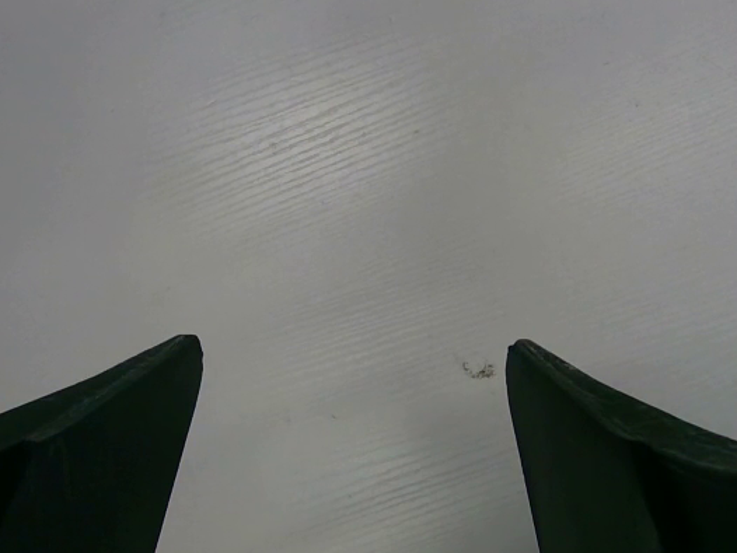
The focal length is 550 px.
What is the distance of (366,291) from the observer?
0.291 m

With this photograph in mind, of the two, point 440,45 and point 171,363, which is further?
point 440,45

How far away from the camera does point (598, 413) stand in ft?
0.296

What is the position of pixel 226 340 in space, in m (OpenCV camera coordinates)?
(-0.077, 0.035, 0.297)

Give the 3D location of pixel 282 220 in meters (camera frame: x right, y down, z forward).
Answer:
(-0.046, -0.030, 0.294)

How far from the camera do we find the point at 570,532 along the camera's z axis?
99 mm

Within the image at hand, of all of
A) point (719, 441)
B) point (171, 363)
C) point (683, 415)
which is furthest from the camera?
point (683, 415)

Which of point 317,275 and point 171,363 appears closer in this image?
point 171,363

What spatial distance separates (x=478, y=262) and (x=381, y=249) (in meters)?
0.051

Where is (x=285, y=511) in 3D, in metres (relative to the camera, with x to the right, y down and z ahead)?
(-0.045, 0.128, 0.295)

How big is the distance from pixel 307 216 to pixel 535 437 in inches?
7.81

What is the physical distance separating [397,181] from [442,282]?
0.058 m

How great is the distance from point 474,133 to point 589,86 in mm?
63

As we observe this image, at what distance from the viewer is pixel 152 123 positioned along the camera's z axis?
30.0 cm

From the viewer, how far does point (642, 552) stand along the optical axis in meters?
0.073

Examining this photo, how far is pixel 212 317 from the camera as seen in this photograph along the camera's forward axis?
0.298 meters

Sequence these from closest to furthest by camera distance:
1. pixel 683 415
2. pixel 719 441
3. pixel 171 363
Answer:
pixel 719 441, pixel 171 363, pixel 683 415

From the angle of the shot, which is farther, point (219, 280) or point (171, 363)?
point (219, 280)

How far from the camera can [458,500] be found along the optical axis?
0.941 feet

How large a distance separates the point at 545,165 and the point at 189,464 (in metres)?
0.249

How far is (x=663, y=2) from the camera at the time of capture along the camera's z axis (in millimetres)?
277

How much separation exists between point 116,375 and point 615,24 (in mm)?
286

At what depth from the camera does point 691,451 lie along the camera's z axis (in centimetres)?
7.3
